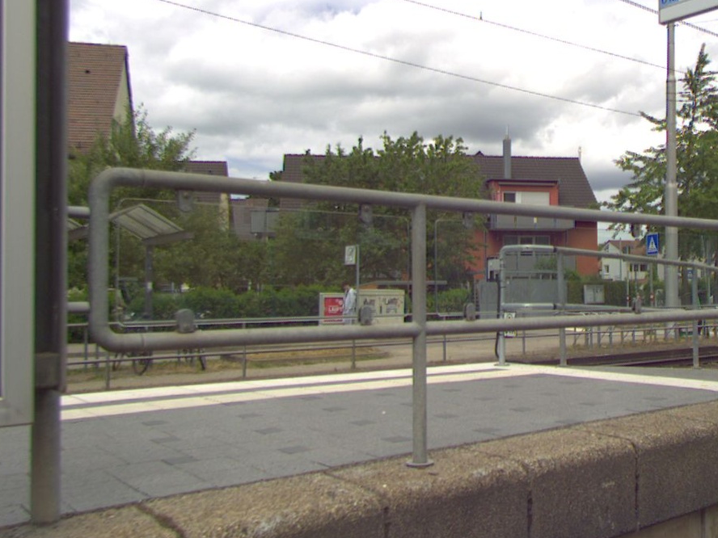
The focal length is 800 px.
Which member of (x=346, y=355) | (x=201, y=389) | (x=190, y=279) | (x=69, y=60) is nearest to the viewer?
(x=69, y=60)

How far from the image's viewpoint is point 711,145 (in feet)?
108

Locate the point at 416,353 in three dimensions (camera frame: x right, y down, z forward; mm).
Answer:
(1263, 1702, 16898)

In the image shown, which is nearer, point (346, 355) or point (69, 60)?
point (69, 60)

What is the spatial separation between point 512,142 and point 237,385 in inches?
1579

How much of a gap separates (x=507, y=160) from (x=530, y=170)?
2209mm

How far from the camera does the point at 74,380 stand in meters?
13.3

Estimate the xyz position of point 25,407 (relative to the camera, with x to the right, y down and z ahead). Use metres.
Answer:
(-3.95, 1.61, 10.40)

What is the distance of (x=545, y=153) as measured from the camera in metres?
52.1

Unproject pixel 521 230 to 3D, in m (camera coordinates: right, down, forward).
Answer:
(9.81, -2.20, 47.27)

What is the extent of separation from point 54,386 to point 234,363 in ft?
10.6

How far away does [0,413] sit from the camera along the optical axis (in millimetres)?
10211

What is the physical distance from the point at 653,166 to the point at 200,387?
1170 inches

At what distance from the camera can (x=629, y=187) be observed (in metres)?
34.9

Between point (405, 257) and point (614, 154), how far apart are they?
11.0 m

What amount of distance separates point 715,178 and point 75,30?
3786 centimetres

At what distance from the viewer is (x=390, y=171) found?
3600 cm

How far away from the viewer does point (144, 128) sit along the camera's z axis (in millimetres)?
29039

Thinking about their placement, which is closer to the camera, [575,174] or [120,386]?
[120,386]

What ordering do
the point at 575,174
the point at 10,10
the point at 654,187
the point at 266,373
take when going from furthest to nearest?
the point at 575,174 → the point at 654,187 → the point at 266,373 → the point at 10,10

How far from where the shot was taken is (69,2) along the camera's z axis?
2.19 metres

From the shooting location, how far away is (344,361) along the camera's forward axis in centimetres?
1523
